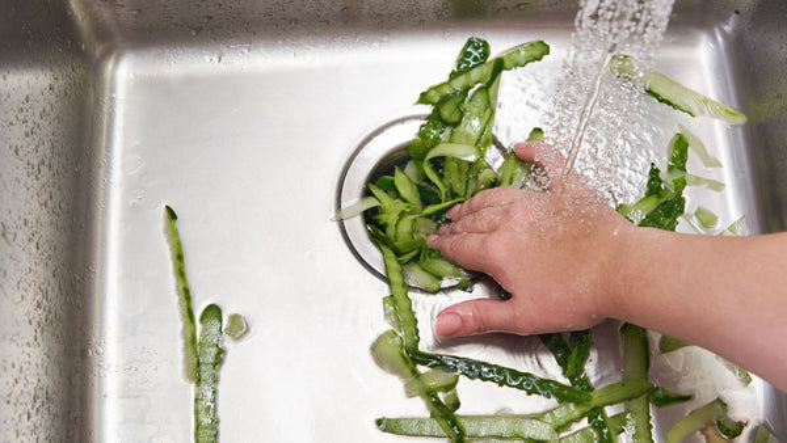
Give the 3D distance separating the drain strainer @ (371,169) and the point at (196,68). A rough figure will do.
Roughly 14 cm.
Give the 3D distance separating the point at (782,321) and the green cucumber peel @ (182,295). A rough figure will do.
Roughly 36 cm.
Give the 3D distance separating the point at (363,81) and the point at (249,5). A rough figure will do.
Roughly 9 cm.
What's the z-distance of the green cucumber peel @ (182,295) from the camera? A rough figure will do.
71 cm, roughly.
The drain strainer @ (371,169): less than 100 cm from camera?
Yes
